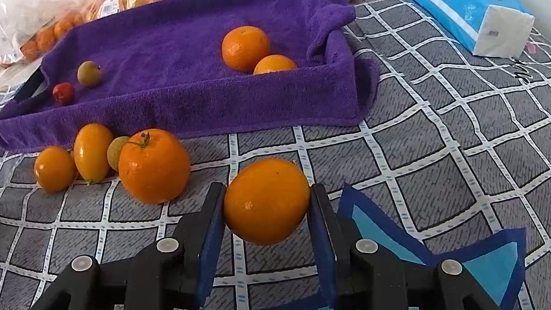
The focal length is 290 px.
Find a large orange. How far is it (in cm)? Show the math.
Location: (247, 43)
Edge pixels: (227, 65), (261, 30)
Span in the image = sqrt((261 - 227)**2 + (65 - 30)**2) = 49 px
Actual span ~ 3.9 cm
Distance = focal length * actual span / span in the image = 290 * 3.9 / 49 = 23.1 cm
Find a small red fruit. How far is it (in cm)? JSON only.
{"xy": [63, 92], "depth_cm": 23.2}
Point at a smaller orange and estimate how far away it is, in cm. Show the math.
Location: (273, 62)
Edge pixels: (256, 65), (292, 60)
Span in the image = sqrt((292 - 256)**2 + (65 - 60)**2) = 36 px
Actual span ~ 2.5 cm
Distance = focal length * actual span / span in the image = 290 * 2.5 / 36 = 20.1 cm
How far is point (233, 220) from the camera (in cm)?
10.2
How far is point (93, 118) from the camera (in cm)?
18.0
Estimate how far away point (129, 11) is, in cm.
32.8
